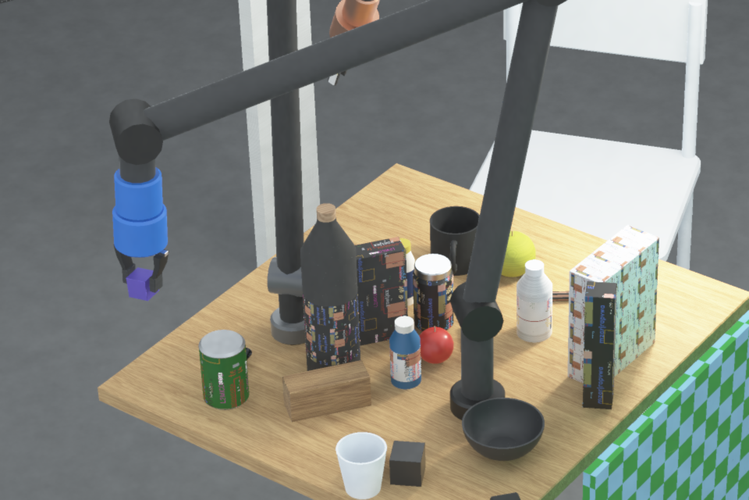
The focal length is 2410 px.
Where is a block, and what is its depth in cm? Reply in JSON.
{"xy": [327, 391], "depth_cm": 379.8}
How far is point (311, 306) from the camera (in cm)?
381.5
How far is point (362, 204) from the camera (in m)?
4.330
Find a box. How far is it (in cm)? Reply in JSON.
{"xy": [599, 344], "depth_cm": 374.5}
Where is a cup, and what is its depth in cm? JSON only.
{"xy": [362, 463], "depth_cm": 359.9}
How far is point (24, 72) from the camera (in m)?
6.359
